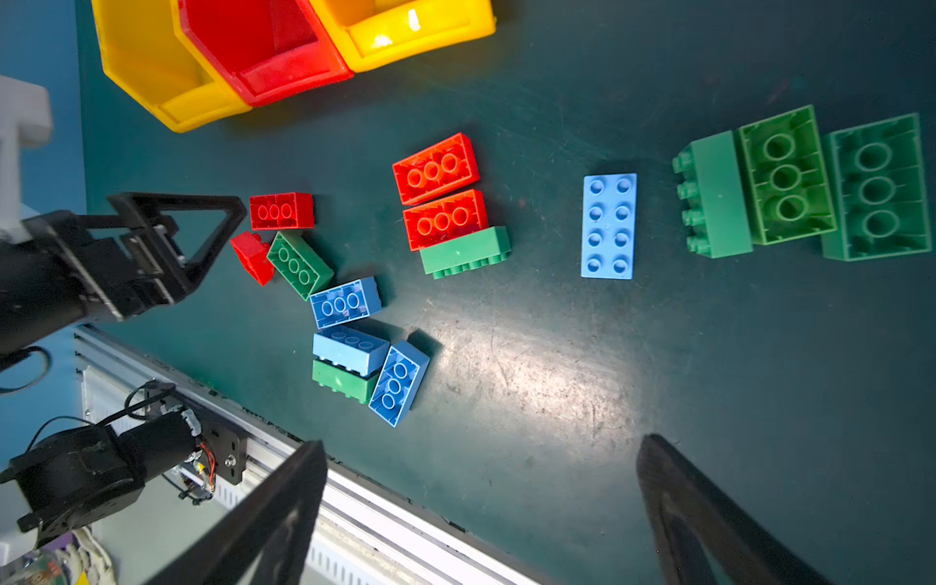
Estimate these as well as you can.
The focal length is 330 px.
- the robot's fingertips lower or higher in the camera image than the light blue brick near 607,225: lower
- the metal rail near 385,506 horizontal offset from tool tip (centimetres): left 8
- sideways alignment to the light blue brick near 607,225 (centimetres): right 9
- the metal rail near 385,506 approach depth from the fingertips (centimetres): 14
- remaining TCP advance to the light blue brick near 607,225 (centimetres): 14
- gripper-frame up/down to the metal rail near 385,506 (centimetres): down 26
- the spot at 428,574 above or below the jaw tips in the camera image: below
